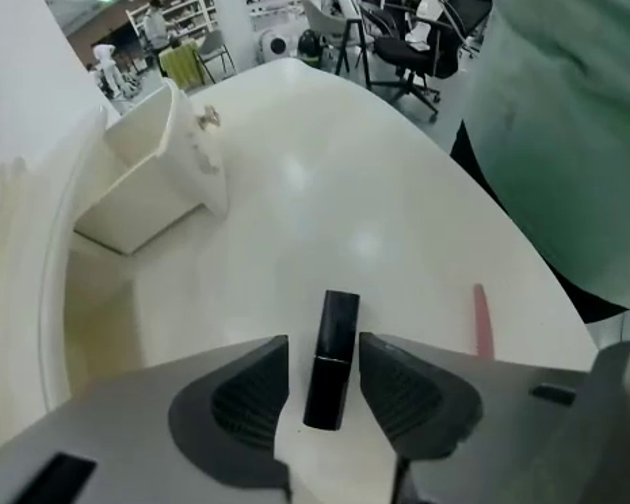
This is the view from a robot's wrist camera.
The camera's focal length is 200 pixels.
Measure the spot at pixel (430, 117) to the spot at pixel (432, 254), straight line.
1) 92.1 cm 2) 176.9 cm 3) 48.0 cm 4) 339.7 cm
2
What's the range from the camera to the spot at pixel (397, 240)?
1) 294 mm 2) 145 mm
2
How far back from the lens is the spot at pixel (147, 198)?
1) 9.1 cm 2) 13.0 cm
2
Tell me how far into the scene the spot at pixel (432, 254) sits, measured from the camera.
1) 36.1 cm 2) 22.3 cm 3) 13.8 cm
3
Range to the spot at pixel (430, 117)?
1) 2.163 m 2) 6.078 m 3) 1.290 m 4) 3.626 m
3
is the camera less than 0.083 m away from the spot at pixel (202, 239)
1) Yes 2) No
2
